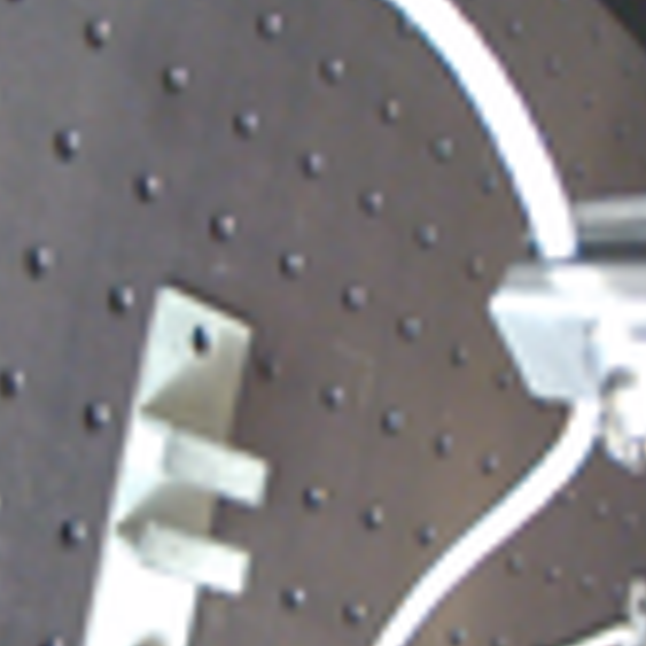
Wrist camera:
So how far is the grey bracket near 175,509 from the spot at 618,136 in mm? Digits only. -> 235
How far away from the viewer does the spot at 307,610 sit in mm? Digits only. -> 256
The spot at 284,58: less than 140 millimeters from camera? True or false? -> false
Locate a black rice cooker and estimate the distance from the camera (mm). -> can't see any black rice cooker
